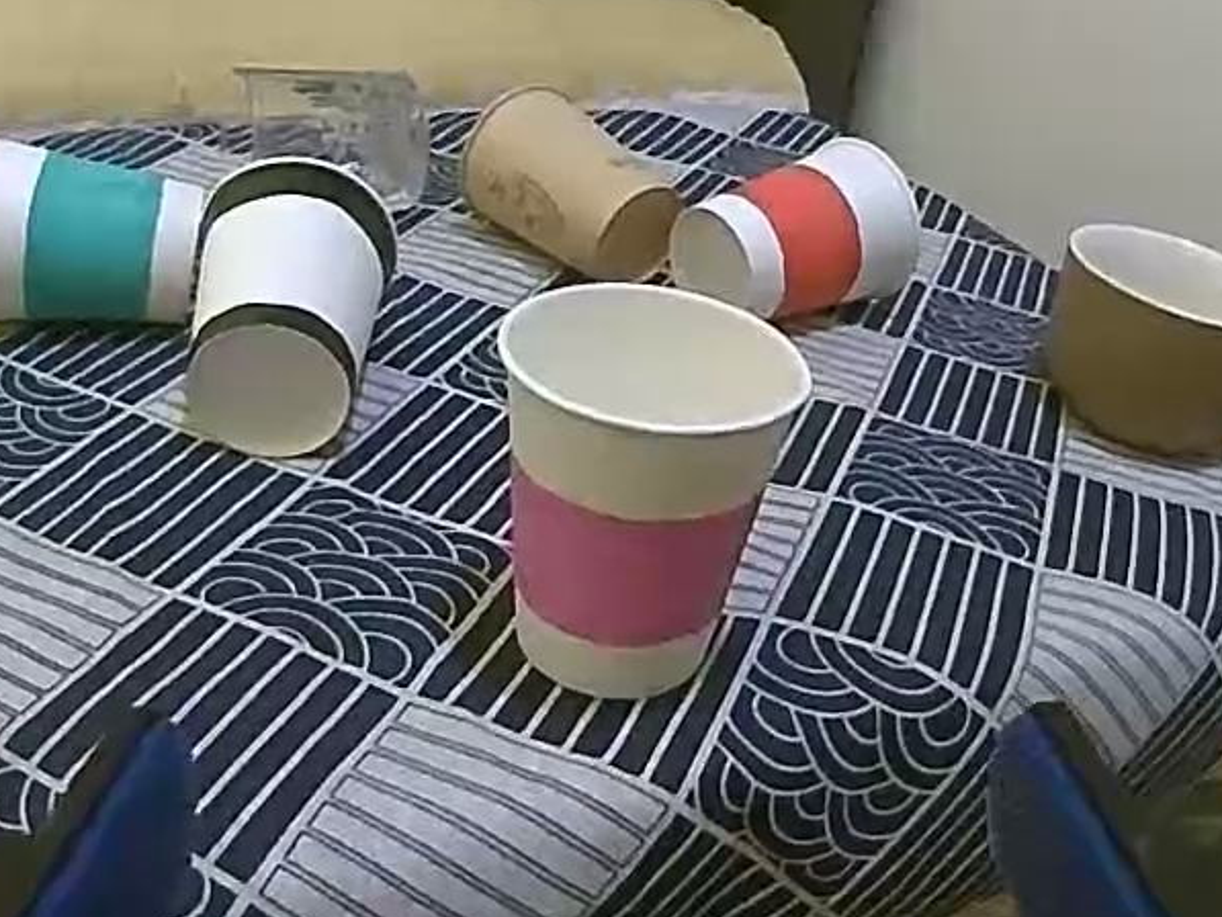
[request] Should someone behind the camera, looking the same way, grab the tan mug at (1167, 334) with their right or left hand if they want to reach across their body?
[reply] left
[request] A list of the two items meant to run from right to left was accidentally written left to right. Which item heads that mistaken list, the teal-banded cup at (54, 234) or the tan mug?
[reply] the teal-banded cup
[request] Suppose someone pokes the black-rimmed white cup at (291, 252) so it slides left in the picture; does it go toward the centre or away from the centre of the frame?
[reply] away from the centre
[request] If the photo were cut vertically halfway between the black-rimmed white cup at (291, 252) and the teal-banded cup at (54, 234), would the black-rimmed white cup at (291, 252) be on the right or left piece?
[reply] right
